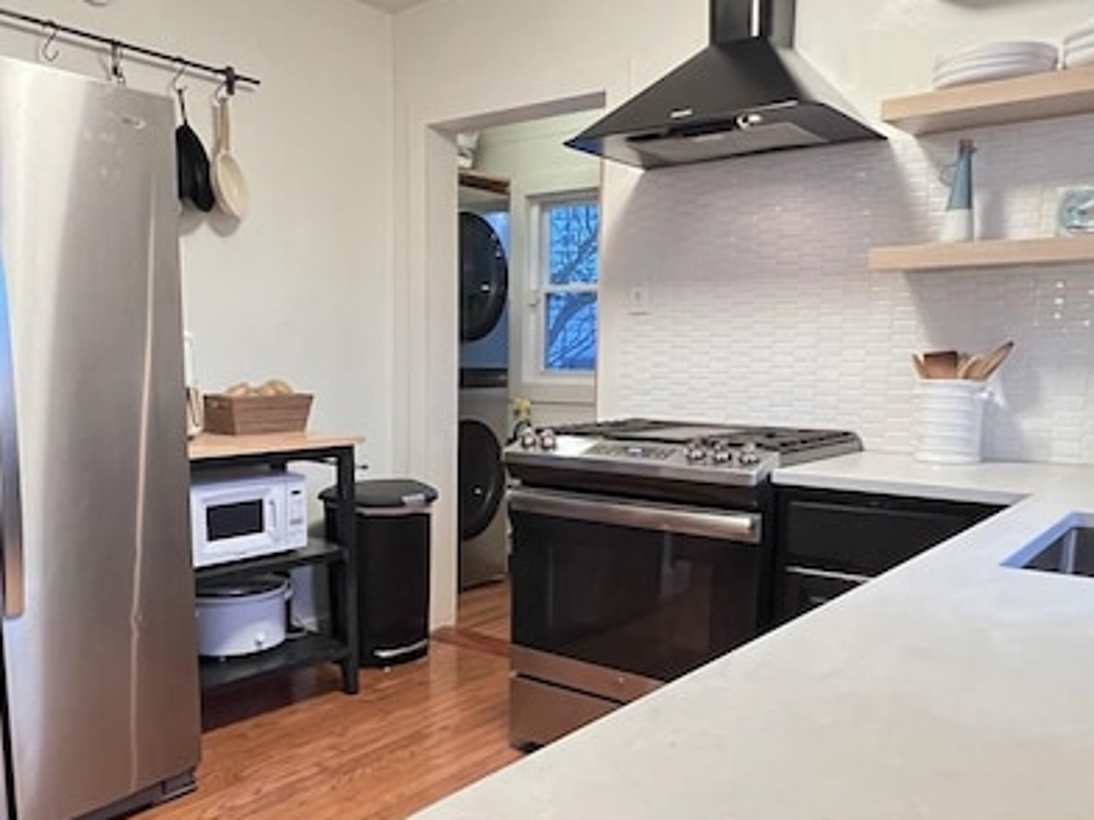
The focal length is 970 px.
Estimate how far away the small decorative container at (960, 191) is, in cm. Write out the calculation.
Edge pixels: (958, 141), (957, 242)
Actual span: about 26.1 cm
Apparent span = sqrt((958 - 957)^2 + (242 - 141)^2) = 101 px
Distance from the camera = focal length * actual span / apparent span = 970 * 26.1 / 101 = 250.7 cm
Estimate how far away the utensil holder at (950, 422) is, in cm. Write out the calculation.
Edge pixels: (950, 379), (950, 467)
Actual span: about 22.4 cm
Apparent span = 467 - 379 = 88 px
Distance from the camera = focal length * actual span / apparent span = 970 * 22.4 / 88 = 246.9 cm
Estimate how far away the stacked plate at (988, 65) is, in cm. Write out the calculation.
Edge pixels: (934, 72), (1059, 51)
Actual span: about 30.3 cm
Apparent span = sqrt((1059 - 934)^2 + (72 - 51)^2) = 127 px
Distance from the camera = focal length * actual span / apparent span = 970 * 30.3 / 127 = 231.4 cm
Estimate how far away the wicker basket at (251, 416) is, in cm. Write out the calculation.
Edge pixels: (202, 415), (311, 410)
Actual span: about 35.0 cm
Apparent span = sqrt((311 - 202)^2 + (415 - 410)^2) = 109 px
Distance from the camera = focal length * actual span / apparent span = 970 * 35.0 / 109 = 311.5 cm
